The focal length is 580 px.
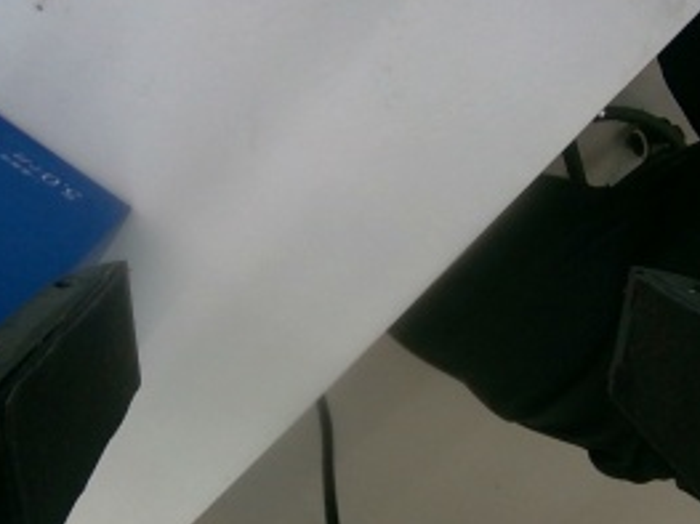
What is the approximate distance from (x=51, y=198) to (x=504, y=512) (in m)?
1.19

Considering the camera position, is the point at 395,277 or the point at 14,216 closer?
the point at 14,216

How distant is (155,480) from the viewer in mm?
329

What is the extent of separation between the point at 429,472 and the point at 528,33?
1028 millimetres

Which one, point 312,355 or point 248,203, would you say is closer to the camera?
point 248,203

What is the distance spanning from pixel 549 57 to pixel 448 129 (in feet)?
0.18

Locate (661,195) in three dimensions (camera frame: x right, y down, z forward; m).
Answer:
(0.214, -0.046, 0.410)

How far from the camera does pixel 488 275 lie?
1.419 feet

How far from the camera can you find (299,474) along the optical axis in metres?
1.12

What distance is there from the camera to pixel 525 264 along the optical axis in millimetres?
425

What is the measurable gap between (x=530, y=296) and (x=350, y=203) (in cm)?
20.3

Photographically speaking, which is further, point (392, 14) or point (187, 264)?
point (187, 264)

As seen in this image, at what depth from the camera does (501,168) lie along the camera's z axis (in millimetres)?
283

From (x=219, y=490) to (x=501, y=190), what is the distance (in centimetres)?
23.0

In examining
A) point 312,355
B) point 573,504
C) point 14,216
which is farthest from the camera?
point 573,504

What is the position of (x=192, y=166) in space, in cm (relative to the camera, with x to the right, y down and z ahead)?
(-7.5, -4.5, 26.9)

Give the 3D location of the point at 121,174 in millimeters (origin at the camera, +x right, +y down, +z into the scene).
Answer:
(-109, -42, 267)

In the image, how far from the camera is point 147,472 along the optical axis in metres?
0.33

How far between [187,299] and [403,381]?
0.82 metres

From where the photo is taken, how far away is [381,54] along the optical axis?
0.26 metres

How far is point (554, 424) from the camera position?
0.46 m

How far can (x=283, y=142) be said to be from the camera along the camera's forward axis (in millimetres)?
269

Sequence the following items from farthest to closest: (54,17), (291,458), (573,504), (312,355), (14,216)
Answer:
1. (573,504)
2. (291,458)
3. (312,355)
4. (54,17)
5. (14,216)
